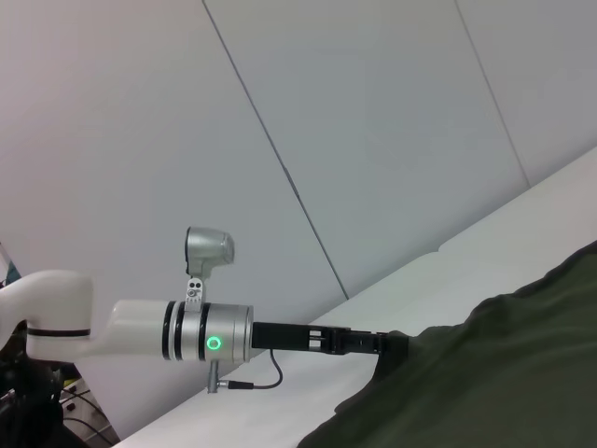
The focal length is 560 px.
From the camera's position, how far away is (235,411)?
70.1 cm

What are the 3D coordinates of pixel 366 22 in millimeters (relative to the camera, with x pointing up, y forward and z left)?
(316, 882, -97)

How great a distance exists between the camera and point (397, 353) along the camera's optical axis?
588mm

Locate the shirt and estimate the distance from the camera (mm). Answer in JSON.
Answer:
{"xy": [504, 374], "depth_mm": 490}

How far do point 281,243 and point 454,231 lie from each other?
0.307 m

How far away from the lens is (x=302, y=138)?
2.844ft

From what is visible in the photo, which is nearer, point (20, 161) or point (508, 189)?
point (20, 161)

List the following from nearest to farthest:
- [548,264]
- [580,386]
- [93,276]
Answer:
[580,386] → [548,264] → [93,276]

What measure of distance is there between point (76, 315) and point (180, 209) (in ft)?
1.014

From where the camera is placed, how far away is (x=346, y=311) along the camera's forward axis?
33.17 inches

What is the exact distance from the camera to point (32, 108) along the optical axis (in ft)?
2.432

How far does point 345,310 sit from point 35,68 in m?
0.536

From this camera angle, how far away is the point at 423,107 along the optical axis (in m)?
0.925

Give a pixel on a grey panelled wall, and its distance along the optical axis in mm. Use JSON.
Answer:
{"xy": [373, 140], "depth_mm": 904}

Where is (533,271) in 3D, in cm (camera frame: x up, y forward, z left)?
(-5.3, 67.7, -27.3)

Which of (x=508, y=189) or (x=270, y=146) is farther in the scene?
(x=508, y=189)

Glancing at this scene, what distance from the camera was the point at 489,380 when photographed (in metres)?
0.492

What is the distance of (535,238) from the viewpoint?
76.3 centimetres

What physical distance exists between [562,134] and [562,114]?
3.6 cm
